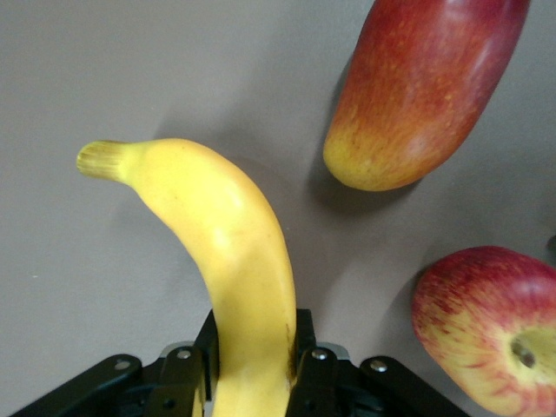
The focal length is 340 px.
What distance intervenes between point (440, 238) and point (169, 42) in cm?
19.4

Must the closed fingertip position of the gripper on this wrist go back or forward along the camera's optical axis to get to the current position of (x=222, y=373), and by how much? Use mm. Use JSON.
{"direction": "back", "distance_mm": 25}

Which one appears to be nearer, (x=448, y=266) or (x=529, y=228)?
(x=448, y=266)

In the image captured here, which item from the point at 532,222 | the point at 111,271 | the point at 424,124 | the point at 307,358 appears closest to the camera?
the point at 307,358

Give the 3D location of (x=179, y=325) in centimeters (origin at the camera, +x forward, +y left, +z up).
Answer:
(21.5, 6.5, -7.2)

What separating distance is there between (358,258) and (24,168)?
21.7cm

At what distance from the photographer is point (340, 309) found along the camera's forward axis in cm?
20.3

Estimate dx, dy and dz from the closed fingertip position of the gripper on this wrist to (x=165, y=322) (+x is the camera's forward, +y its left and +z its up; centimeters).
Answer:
(5.1, 6.4, -0.9)

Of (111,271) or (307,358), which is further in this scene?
(111,271)

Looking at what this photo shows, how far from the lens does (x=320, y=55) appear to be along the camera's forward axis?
18.7 cm

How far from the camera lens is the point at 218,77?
0.639ft

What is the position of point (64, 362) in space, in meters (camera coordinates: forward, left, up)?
(0.226, 0.146, -0.102)

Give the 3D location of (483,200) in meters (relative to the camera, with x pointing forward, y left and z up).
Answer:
(0.188, -0.114, 0.007)

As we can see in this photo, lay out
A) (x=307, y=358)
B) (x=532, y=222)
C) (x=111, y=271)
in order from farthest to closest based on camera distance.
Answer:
(x=111, y=271) → (x=532, y=222) → (x=307, y=358)

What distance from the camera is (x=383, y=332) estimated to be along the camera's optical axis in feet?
0.665

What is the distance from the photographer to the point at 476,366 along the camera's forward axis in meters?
0.136

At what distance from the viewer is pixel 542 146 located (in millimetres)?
182

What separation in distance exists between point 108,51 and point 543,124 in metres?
0.251

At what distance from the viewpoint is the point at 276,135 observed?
0.640ft

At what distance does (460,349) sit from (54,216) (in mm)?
240

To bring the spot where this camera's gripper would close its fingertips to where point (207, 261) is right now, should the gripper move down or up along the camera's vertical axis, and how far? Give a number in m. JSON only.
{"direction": "up", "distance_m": 0.043}

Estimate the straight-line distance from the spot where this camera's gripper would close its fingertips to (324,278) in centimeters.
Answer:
5.7

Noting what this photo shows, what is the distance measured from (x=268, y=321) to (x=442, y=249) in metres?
0.118

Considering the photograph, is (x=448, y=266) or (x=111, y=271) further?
(x=111, y=271)

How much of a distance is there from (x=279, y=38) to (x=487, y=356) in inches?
7.30

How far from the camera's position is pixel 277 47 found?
189 mm

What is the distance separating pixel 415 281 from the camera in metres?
0.197
